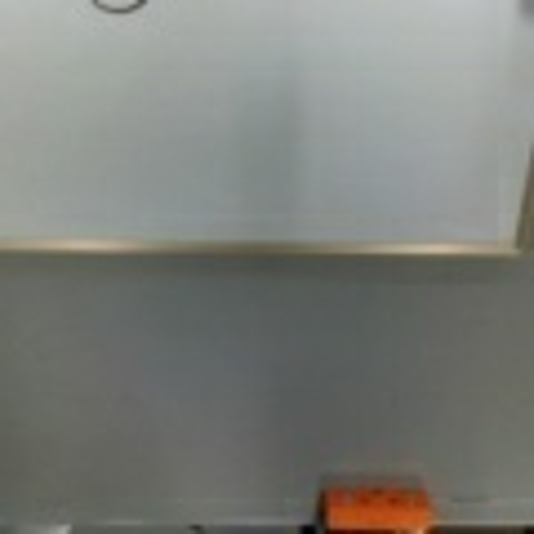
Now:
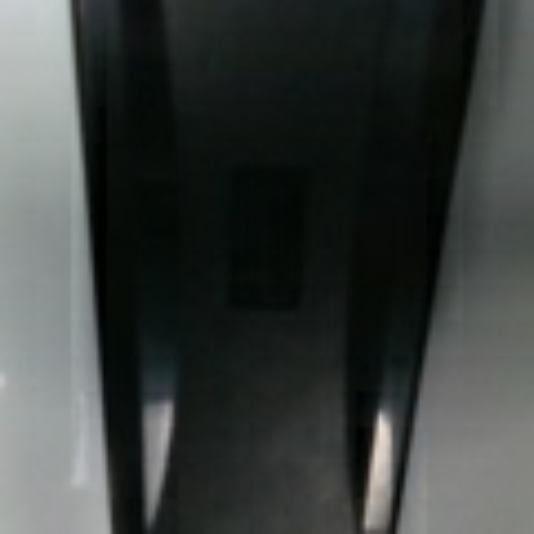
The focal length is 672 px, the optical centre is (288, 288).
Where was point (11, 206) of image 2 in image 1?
out of view
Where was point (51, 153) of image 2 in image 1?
out of view
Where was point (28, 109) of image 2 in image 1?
out of view
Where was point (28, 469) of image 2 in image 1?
[474, 30]
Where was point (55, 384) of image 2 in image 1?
out of view
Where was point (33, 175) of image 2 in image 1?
out of view
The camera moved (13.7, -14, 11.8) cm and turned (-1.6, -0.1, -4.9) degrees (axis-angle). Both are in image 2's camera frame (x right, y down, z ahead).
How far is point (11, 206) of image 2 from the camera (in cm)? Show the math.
Match in image 1: out of view, so can't triangulate
Depth by eye ≈ 11.8 cm
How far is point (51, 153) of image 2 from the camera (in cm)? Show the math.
Match in image 1: out of view, so can't triangulate
Depth by eye ≈ 11.4 cm
